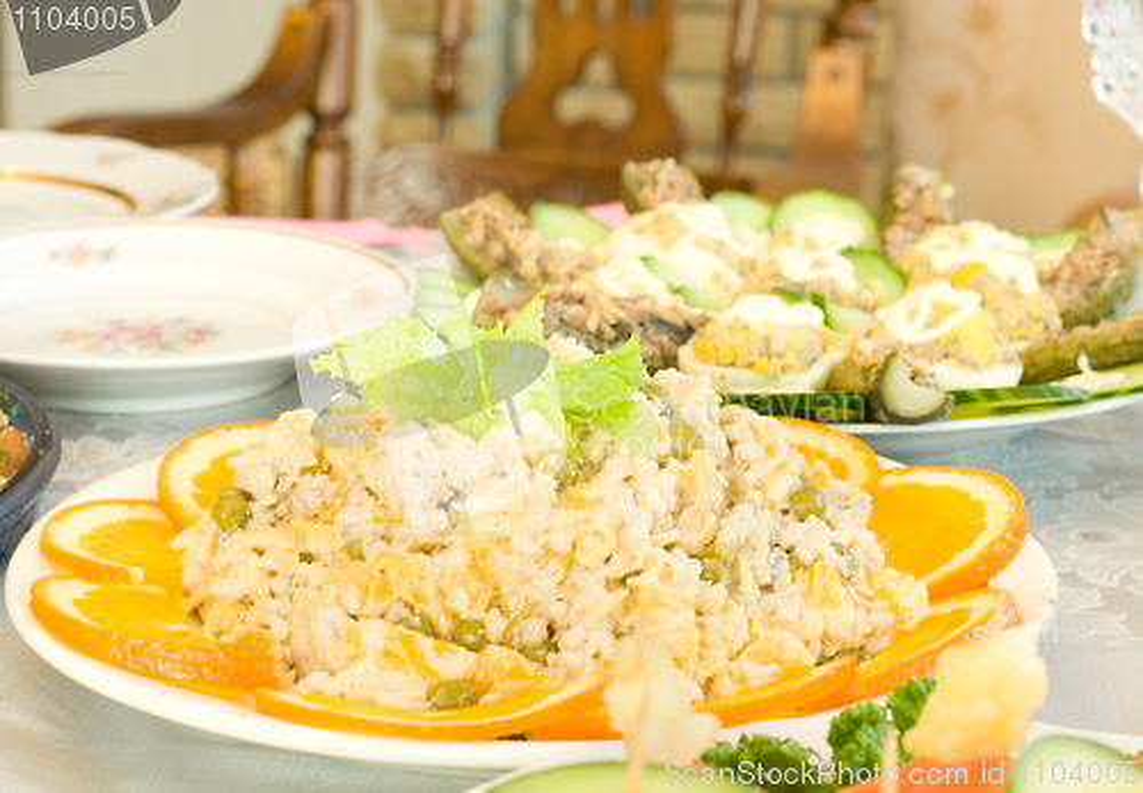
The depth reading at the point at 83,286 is 28.2 inches.
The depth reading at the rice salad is 17.0 inches.
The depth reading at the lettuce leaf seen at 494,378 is 17.5 inches.
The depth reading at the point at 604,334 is 24.4 inches.
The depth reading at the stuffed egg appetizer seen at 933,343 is 24.5 inches.
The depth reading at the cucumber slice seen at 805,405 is 22.6 inches.
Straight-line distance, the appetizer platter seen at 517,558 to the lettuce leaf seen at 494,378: 1.8 inches.
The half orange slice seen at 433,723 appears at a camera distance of 15.5 inches.
